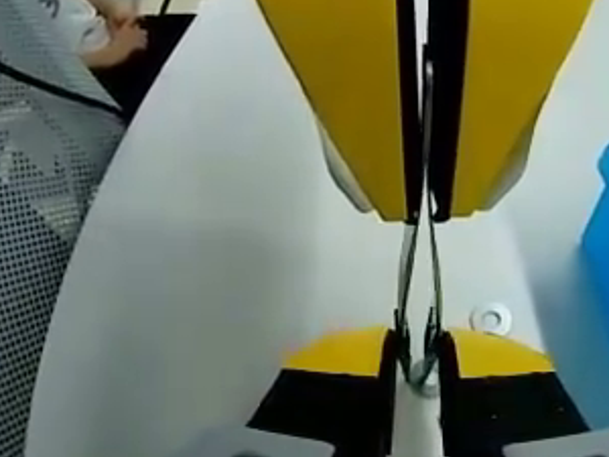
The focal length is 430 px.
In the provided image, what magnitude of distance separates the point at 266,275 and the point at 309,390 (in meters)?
0.099

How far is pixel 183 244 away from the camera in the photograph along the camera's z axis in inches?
7.81

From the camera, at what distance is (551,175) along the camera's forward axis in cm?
18.5

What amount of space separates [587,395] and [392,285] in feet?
0.286

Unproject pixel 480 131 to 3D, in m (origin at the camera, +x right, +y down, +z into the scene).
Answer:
(0.024, -0.013, 0.055)

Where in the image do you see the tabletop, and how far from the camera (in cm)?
[240, 248], 19.2 cm

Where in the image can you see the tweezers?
(421, 281)

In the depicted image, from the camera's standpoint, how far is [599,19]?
271 mm

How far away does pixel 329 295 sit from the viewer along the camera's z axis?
171 millimetres

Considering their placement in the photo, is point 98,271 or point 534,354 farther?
point 98,271

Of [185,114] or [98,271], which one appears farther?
[185,114]

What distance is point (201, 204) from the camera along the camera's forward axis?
212 millimetres

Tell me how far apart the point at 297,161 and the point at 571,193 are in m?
0.138

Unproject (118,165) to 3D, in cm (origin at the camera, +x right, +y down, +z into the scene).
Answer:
(-11.3, -3.1, 24.0)

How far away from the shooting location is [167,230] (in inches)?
8.06

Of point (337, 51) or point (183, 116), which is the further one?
point (183, 116)

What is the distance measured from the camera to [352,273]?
17.6 cm

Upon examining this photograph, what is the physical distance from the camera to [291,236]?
0.628 ft

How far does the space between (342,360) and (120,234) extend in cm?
15.4
